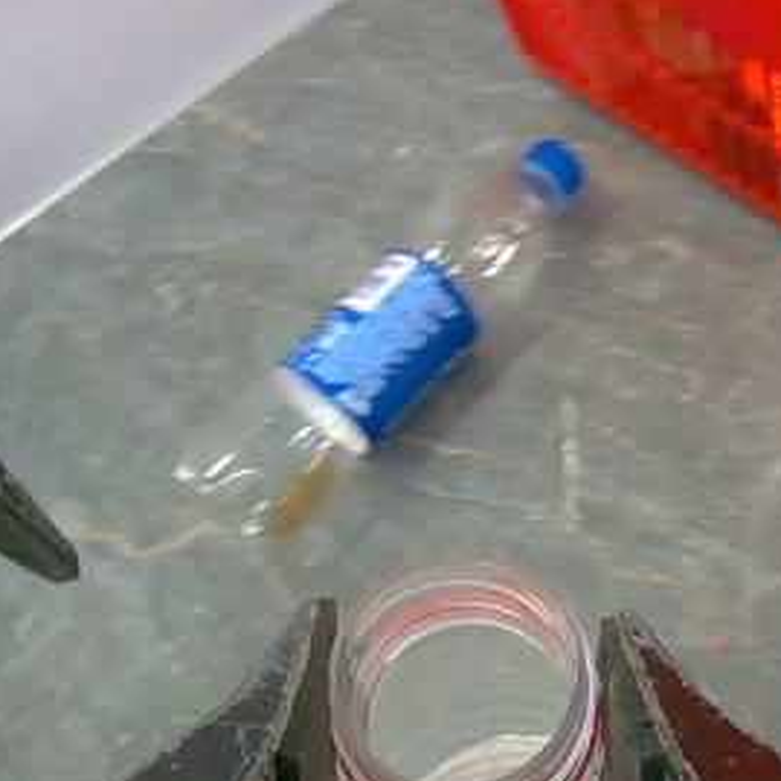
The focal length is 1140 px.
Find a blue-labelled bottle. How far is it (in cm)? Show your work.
Pixel: (312, 416)
Endpoints: (220, 507), (576, 157)
Size in pixels = √((576 - 220)² + (507 - 157)²) = 499 px
True size ≈ 23.4 cm
Depth = focal length · true size / size in pixels = 1140 · 23.4 / 499 = 53.5 cm
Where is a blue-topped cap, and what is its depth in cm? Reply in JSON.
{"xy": [550, 169], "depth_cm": 53.0}
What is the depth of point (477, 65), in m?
0.645
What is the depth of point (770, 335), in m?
0.503
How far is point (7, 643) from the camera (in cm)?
52.1
